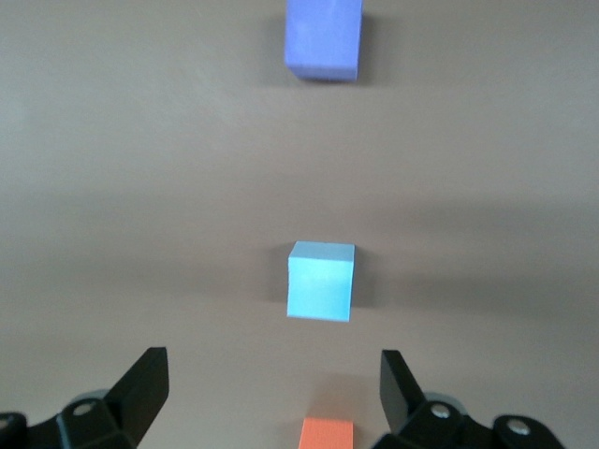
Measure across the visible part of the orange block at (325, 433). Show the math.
Physical size ~ 6.0 cm
Endpoints: (301, 433), (352, 433)
Apparent size = 352 - 301 = 51 px
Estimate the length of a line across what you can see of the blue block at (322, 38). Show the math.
Physical size ~ 6.2 cm
Endpoints: (285, 37), (360, 41)
Apparent size = sqrt((360 - 285)**2 + (41 - 37)**2) = 75 px
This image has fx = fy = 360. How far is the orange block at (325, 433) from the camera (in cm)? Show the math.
Depth = focal length * physical size / apparent size = 360 * 6.0 / 51 = 42.4 cm
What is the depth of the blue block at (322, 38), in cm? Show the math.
Depth = focal length * physical size / apparent size = 360 * 6.2 / 75 = 29.8 cm
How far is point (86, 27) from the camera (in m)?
0.38
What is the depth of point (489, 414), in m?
0.41
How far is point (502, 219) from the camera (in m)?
0.36
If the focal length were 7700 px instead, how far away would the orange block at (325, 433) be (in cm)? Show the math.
Depth = focal length * physical size / apparent size = 7700 * 6.0 / 51 = 905.9 cm
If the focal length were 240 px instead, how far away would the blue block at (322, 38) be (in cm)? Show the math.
Depth = focal length * physical size / apparent size = 240 * 6.2 / 75 = 19.8 cm
